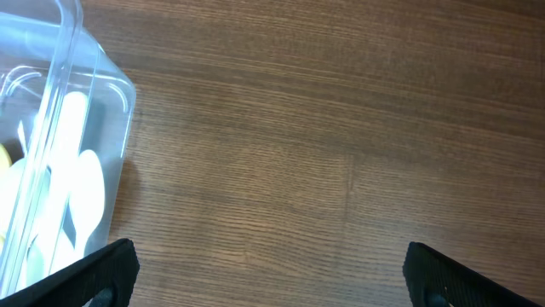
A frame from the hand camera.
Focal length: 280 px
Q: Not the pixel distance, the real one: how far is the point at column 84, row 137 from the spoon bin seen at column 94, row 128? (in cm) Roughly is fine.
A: 1 cm
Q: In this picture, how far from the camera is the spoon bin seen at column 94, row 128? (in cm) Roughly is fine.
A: 22 cm
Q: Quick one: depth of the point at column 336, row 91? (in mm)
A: 240 mm
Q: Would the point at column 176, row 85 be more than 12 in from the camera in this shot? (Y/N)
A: N
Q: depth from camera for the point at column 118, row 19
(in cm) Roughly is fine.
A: 24 cm
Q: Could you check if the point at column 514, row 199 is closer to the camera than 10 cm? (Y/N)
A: N
